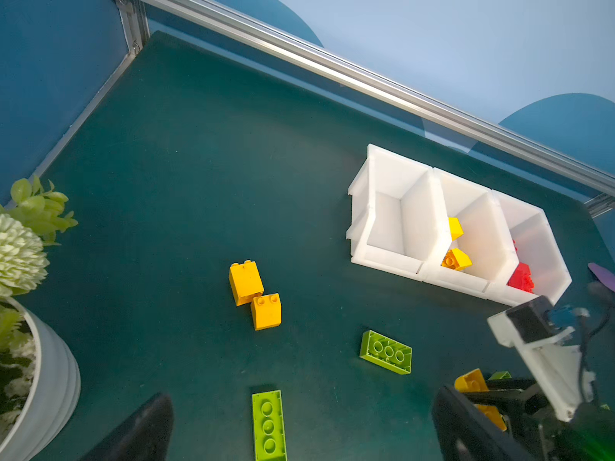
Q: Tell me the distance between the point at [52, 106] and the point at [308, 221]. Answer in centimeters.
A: 39 centimeters
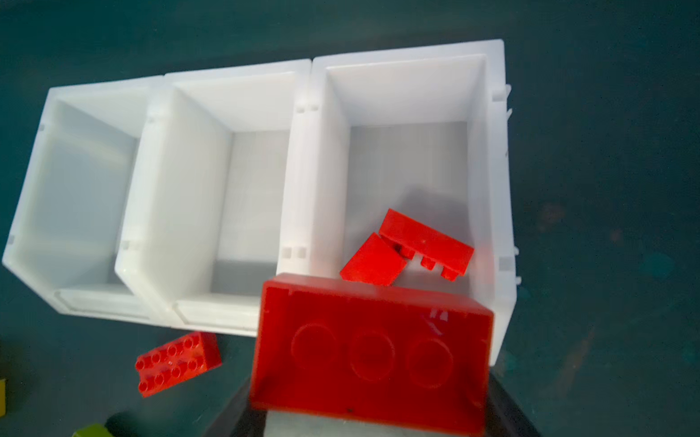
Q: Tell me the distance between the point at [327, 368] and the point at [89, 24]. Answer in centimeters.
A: 53 centimeters
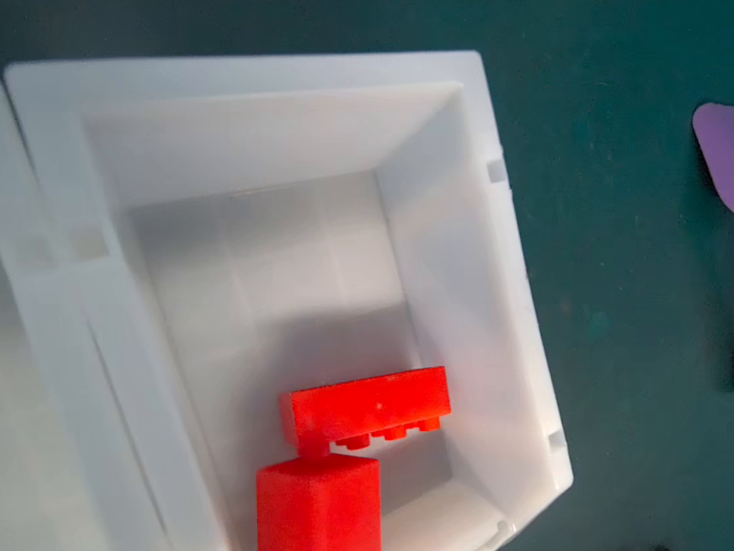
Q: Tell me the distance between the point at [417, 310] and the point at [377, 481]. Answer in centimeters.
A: 7 centimeters
